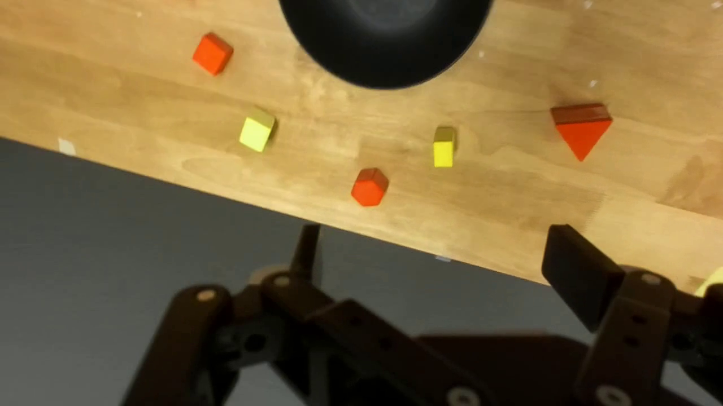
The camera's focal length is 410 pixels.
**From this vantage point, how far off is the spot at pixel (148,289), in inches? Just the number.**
32.7

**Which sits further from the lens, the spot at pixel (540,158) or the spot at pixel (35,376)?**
spot at pixel (35,376)

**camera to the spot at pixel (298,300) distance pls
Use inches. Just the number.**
4.2

